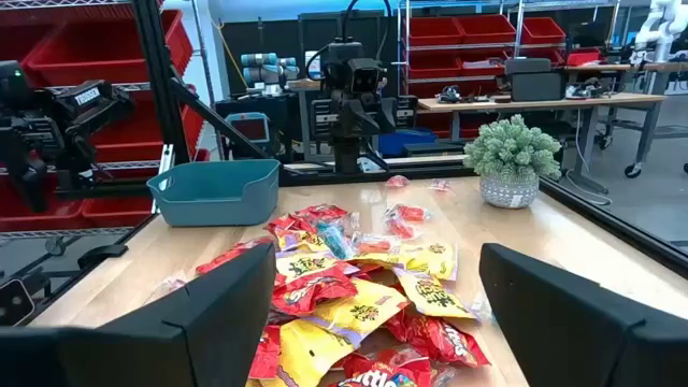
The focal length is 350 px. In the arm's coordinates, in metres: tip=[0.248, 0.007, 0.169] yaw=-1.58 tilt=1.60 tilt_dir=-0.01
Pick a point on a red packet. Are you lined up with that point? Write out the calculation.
Red packet: at (324, 285)
Going straight down, the gripper lands: below the image
Error right in the image: about -0.040 m
Error up in the image: about 0.180 m
Image right, in the arm's axes = (cos(yaw), sin(yaw)) = (cos(-1.58), sin(-1.58)) = (-0.009, -1.000)
Image up, in the arm's axes = (-sin(yaw), cos(yaw)) = (1.000, -0.009)
Move = error right * image right + error up * image up = -0.040 * (-0.009, -1.000) + 0.180 * (1.000, -0.009) = (0.180, 0.038) m
Goal = tip + move = (0.248, 0.007) + (0.180, 0.038) = (0.428, 0.045) m
Distance to move = sqrt(0.180^2 + 0.038^2) = 0.184 m
Lined up (within 0.02 m)? 0.184 >= 0.02, so no
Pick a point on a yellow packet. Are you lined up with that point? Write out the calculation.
Yellow packet: at (314, 347)
Going straight down, the gripper lands: below the image
Error right in the image: about -0.047 m
Error up in the image: about 0.136 m
Image right, in the arm's axes = (cos(yaw), sin(yaw)) = (cos(-1.58), sin(-1.58)) = (-0.009, -1.000)
Image up, in the arm's axes = (-sin(yaw), cos(yaw)) = (1.000, -0.009)
Move = error right * image right + error up * image up = -0.047 * (-0.009, -1.000) + 0.136 * (1.000, -0.009) = (0.136, 0.046) m
Goal = tip + move = (0.248, 0.007) + (0.136, 0.046) = (0.384, 0.053) m
Distance to move = sqrt(0.136^2 + 0.046^2) = 0.144 m
Lined up (within 0.02 m)? 0.144 >= 0.02, so no
